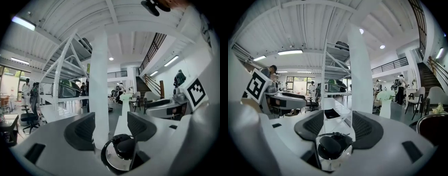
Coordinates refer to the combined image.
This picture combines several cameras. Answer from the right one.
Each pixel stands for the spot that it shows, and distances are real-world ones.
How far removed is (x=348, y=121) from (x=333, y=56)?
164.6 cm

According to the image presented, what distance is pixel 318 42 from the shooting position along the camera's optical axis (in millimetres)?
1633

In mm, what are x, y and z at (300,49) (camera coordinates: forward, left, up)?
(1494, 1448, 1394)

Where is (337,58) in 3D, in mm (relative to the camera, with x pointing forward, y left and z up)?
(1245, 4, 701)

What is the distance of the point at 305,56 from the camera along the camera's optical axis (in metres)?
2.47

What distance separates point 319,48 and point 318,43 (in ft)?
0.93

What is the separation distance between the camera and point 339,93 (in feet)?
2.65

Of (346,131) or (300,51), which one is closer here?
(346,131)

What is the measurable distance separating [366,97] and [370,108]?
0.669 ft

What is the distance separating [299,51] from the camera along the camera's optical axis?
1.56 meters

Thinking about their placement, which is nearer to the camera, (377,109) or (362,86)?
(362,86)

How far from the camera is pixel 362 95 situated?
24.69 inches

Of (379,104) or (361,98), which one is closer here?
(361,98)

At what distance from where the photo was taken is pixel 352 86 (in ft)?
2.55

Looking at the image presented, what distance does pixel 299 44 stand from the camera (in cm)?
149.8

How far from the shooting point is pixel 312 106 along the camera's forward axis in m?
1.98

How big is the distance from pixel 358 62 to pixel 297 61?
3.95 metres
